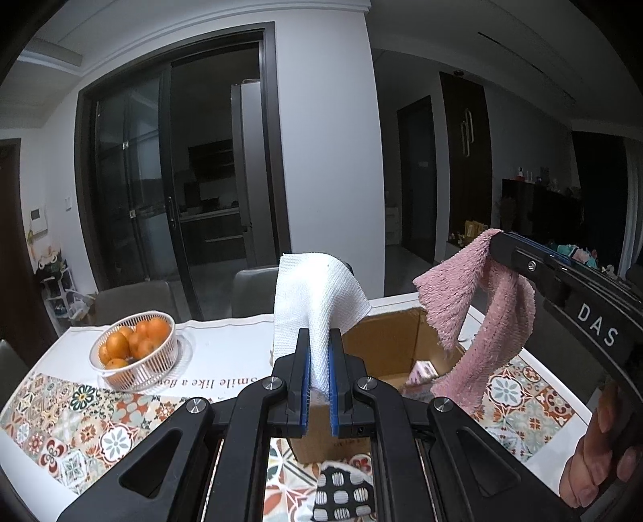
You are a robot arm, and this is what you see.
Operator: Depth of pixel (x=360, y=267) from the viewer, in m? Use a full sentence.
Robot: Pixel (x=360, y=267) sits 1.55 m from the camera.
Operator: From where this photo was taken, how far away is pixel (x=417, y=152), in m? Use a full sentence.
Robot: As far as I can tell, pixel (x=417, y=152) is 2.74 m from the camera.
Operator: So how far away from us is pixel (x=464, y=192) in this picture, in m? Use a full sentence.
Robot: Along the camera's viewing axis, pixel (x=464, y=192) is 2.22 m out.
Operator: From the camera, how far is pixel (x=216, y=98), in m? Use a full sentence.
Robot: Pixel (x=216, y=98) has a depth from the camera of 2.34 m.
